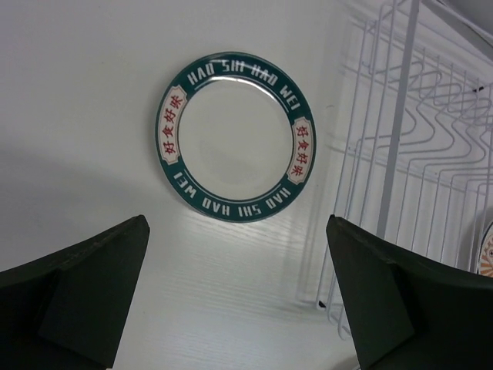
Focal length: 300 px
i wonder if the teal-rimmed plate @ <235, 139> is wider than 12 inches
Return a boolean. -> false
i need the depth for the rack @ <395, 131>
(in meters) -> Roughly 0.421 meters from the viewpoint.
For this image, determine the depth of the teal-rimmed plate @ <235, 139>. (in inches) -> 12.9 inches.
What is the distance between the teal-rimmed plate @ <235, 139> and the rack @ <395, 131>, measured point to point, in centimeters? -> About 24.0 centimeters.
